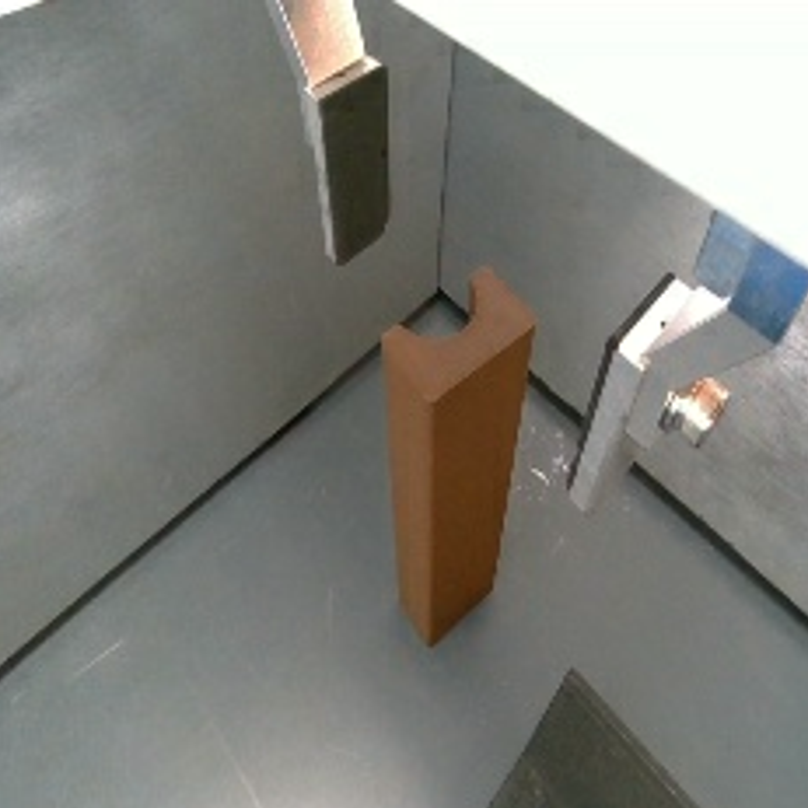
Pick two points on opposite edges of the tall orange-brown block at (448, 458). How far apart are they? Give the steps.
Physical size ≈ 5.1 cm
Edge pixels: (390, 458), (512, 458)
Size in the image = 512 - 390 = 122 px
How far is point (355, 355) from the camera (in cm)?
37.6
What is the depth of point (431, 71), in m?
0.397
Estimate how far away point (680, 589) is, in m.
0.308
